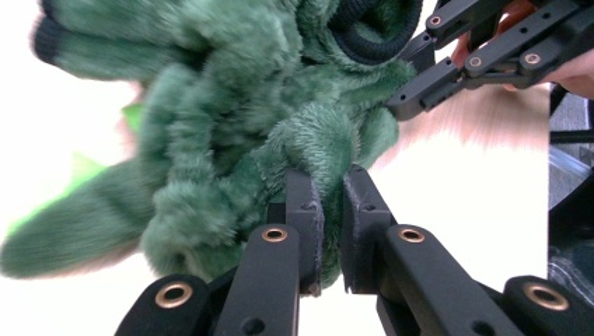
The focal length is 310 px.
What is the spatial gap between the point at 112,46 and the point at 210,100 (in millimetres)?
33

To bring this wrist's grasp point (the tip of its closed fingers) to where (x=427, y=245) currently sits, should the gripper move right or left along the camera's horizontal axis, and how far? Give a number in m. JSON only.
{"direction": "right", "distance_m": 0.019}

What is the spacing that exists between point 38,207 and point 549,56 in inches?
9.35

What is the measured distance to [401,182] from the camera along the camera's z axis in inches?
7.26

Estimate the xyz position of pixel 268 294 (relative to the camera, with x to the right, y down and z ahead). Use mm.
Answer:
(-5, 22, 54)

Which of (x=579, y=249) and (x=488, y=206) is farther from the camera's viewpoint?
(x=579, y=249)

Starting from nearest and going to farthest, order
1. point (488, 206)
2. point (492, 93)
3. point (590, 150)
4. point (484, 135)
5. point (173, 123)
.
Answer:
point (173, 123), point (488, 206), point (484, 135), point (492, 93), point (590, 150)

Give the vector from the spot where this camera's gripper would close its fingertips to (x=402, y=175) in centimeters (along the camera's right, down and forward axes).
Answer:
(5.6, -0.3, 7.4)

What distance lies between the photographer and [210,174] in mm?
100

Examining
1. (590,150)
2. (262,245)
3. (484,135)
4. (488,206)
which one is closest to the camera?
(262,245)

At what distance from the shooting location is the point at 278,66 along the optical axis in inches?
3.80

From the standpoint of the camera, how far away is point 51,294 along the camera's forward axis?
11.9cm

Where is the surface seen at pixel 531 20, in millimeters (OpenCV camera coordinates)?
(113, -71, 145)

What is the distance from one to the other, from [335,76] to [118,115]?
11.7 centimetres

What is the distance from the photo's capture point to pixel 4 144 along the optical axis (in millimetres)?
142

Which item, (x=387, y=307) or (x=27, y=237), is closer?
(x=387, y=307)

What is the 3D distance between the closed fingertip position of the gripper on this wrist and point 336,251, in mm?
27

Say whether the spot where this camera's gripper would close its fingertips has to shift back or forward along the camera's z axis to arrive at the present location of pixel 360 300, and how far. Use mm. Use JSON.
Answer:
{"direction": "forward", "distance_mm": 33}

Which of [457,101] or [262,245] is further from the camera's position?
[457,101]

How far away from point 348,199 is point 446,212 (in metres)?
0.12

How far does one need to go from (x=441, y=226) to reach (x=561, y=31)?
0.357 feet

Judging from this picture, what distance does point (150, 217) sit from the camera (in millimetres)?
112

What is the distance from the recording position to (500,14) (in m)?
0.17

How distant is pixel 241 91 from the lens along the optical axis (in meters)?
0.10

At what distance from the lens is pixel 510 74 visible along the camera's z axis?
0.15 m

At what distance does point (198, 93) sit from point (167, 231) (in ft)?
0.14

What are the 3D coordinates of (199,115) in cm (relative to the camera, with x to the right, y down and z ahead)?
(-3.0, -1.6, 9.4)
